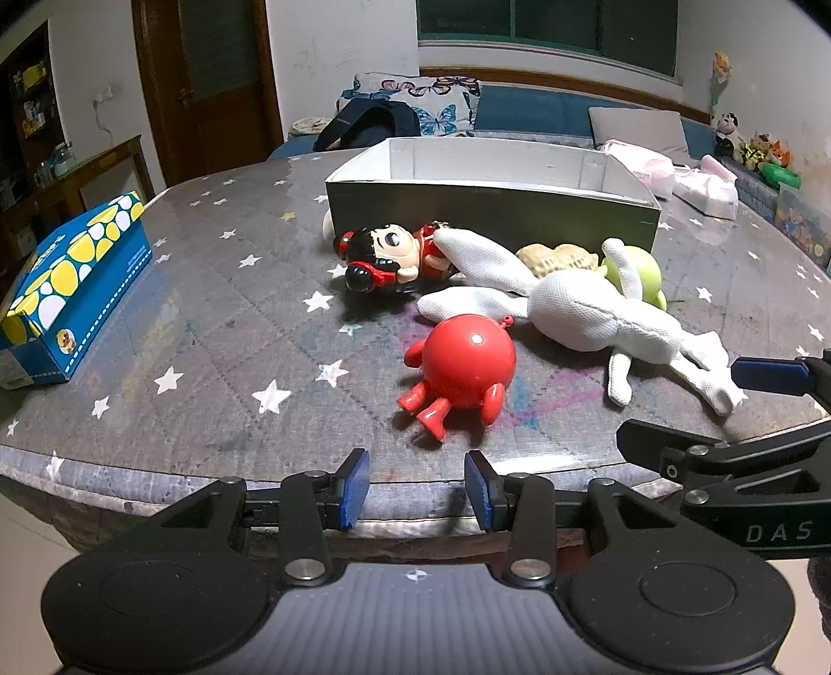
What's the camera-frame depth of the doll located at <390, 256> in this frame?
The camera is separated from the doll located at <390, 256> by 23.8 centimeters.
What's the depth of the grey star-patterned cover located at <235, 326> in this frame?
The camera is separated from the grey star-patterned cover located at <235, 326> by 25.8 centimeters.
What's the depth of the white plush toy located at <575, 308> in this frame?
The camera is separated from the white plush toy located at <575, 308> by 19.7 centimeters.
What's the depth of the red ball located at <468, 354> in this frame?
The camera is separated from the red ball located at <468, 354> by 17.3 centimeters.
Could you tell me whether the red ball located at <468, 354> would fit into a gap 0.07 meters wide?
yes
